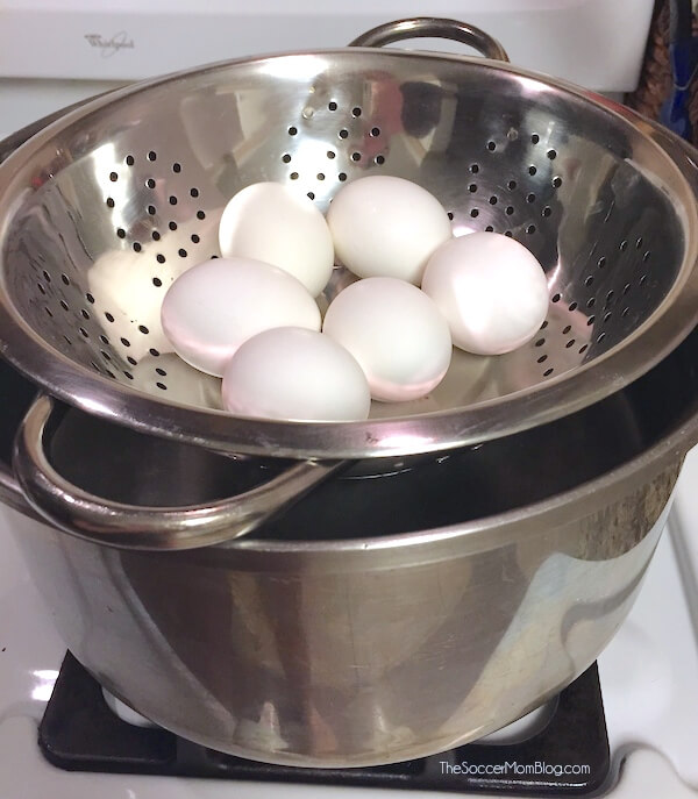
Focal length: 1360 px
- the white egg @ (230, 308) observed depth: 47.4 cm.
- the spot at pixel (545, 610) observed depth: 39.7 cm.
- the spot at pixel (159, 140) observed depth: 51.8 cm.
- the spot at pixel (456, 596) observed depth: 37.8 cm.
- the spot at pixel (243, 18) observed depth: 58.3 cm.
